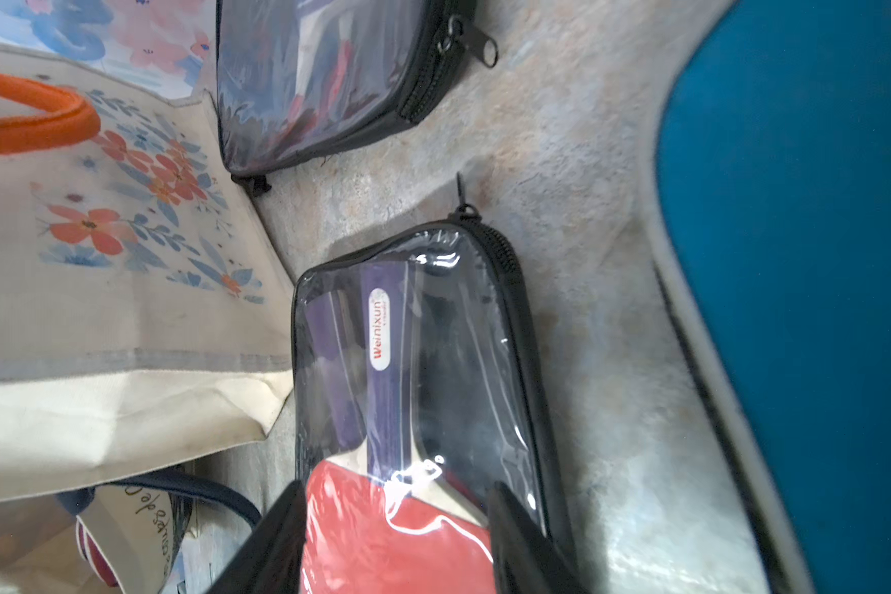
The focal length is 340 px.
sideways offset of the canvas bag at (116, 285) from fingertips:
left 17.7 cm
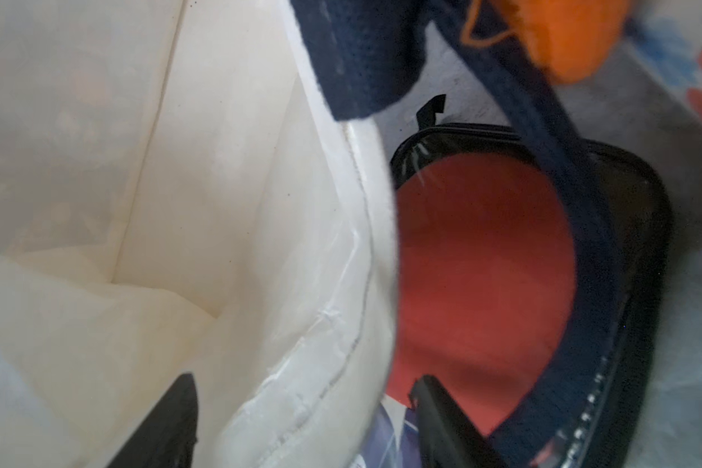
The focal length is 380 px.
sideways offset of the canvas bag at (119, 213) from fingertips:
left 16.3 cm
